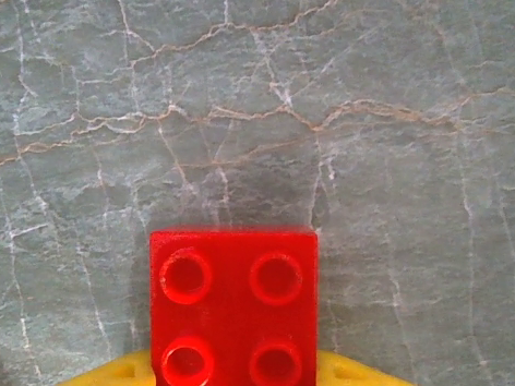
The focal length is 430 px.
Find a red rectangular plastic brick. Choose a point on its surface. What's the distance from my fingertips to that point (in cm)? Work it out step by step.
Where the fingertips would meet: at (242, 374), depth ≈ 9.3 cm
Red rectangular plastic brick: at (232, 293), depth ≈ 7.7 cm
Forward = object depth − fingertip depth = 7.7 − 9.3 = -1.6 cm
Right of the fingertips ≈ -0.2 cm
Down from the fingertips ≈ -2.1 cm
Straight-line distance = √(forward² + right² + down²) = √((-1.6)² + (-0.2)² + (-2.1)²) = 2.6 cm
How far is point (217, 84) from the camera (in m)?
0.097
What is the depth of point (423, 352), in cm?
9.7
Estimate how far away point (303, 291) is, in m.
0.077
